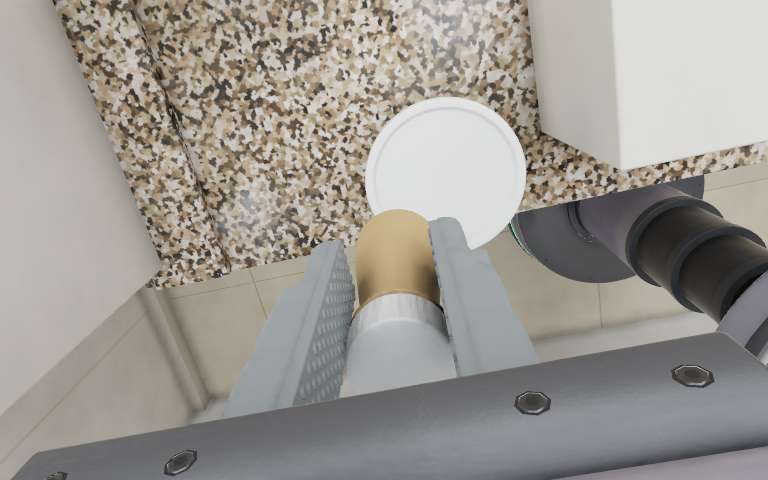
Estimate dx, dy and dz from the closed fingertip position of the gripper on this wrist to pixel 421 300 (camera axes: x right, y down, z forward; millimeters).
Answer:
(9, 12, -35)

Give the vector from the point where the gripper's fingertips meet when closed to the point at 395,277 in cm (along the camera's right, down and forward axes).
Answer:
(0.1, 0.6, -1.5)

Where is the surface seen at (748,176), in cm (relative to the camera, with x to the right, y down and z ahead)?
(99.2, -17.3, 132.5)

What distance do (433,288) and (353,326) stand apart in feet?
0.124

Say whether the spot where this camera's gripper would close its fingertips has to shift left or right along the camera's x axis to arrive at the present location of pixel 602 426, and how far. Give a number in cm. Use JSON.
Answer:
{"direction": "right", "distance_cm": 2.4}

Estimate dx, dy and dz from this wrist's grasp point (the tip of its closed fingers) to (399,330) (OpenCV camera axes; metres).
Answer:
(0.002, 0.019, -0.046)

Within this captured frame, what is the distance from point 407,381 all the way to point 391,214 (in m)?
0.093

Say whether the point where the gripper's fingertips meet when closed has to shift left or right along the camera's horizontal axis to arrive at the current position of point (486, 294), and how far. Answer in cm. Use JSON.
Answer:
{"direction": "right", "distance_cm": 2.2}

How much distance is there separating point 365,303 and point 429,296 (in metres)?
0.021

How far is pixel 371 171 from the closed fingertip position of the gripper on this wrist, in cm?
12.7

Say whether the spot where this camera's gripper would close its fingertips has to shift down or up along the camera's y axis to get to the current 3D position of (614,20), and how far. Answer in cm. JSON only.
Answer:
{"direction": "up", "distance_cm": 11.3}

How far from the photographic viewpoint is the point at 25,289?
0.287 metres

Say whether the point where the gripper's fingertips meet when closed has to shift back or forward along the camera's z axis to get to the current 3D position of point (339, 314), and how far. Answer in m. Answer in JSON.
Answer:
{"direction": "back", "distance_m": 0.033}

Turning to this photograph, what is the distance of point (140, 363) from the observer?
4.419ft

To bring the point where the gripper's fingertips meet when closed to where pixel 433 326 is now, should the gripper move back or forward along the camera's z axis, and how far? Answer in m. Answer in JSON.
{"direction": "back", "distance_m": 0.046}

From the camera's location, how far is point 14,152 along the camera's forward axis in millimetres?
299

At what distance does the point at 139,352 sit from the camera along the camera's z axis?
1352mm

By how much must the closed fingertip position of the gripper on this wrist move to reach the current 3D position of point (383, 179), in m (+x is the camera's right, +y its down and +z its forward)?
(-0.003, -0.045, 0.120)

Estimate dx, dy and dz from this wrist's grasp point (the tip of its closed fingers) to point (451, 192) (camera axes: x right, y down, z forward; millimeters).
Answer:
(40, -37, 122)

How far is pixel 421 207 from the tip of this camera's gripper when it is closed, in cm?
13.0
